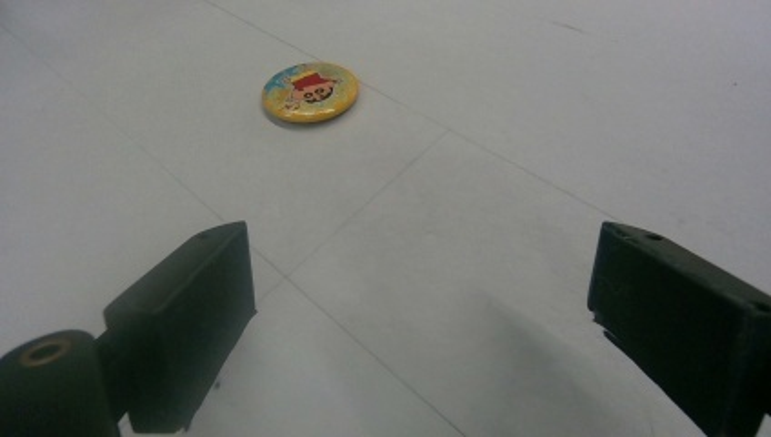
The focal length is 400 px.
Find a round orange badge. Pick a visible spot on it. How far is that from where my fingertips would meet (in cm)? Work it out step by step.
Where the fingertips would meet: at (416, 241), depth ≈ 11.2 cm
Round orange badge: at (311, 91), depth ≈ 17.6 cm
Forward = object depth - fingertip depth = 17.6 - 11.2 = 6.4 cm
Right of the fingertips ≈ -4.1 cm
Down from the fingertips ≈ -6.3 cm
Total distance = √(forward² + right² + down²) = √(6.4² + (-4.1)² + (-6.3)²) = 9.9 cm
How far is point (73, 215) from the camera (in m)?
0.15
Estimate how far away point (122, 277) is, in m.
0.13
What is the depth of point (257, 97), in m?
0.19
